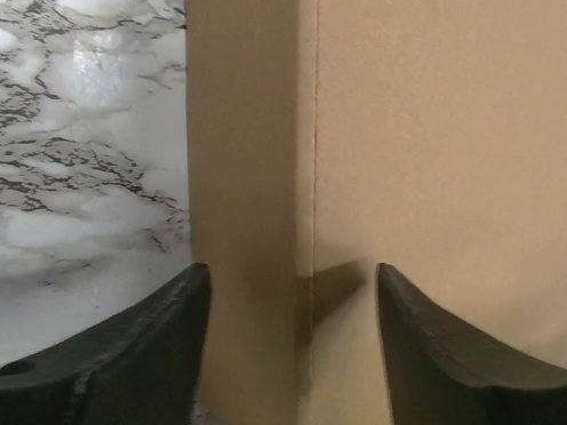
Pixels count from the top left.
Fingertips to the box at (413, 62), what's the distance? ~7.4 centimeters
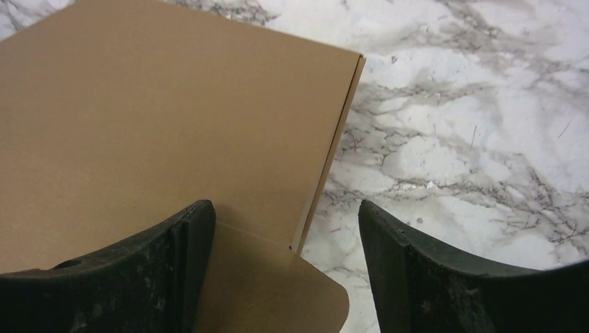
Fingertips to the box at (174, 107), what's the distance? ~10.9 centimeters
